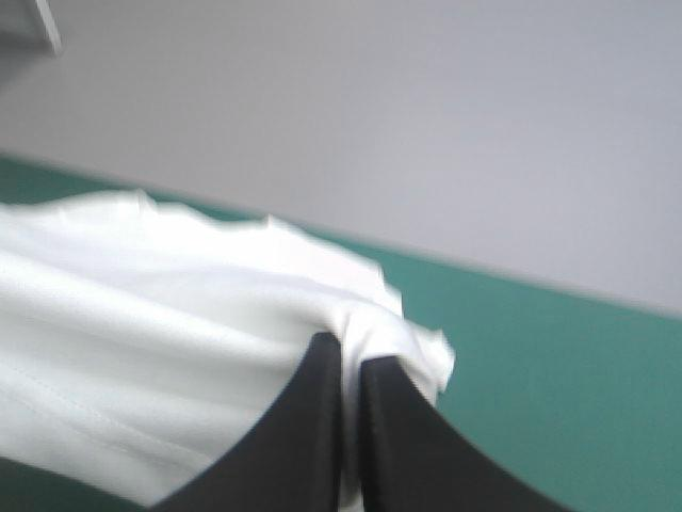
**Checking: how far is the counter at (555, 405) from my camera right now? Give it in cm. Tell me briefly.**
The z-distance from the camera to the counter at (555, 405) is 51.9cm.

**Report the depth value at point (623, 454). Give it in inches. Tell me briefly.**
Point (623, 454) sits 19.5in from the camera.

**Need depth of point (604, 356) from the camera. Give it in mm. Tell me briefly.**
The camera sees point (604, 356) at a depth of 562mm.

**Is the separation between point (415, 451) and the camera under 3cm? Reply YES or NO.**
NO

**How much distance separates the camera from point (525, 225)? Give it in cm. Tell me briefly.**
Point (525, 225) sits 68.5cm from the camera.

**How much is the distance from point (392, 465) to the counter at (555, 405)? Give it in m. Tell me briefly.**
The real-world distance between point (392, 465) and the counter at (555, 405) is approximately 0.513m.

